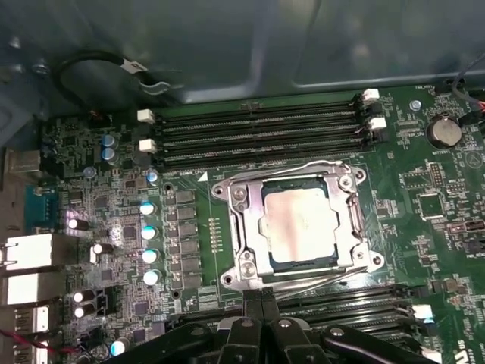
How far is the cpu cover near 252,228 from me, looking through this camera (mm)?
About 185 mm
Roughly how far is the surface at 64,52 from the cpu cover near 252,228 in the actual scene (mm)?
About 137 mm
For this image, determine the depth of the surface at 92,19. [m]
About 0.133 m
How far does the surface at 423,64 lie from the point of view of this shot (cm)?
About 19.8 cm
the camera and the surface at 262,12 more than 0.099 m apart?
Yes
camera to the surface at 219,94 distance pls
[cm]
About 20.6 cm
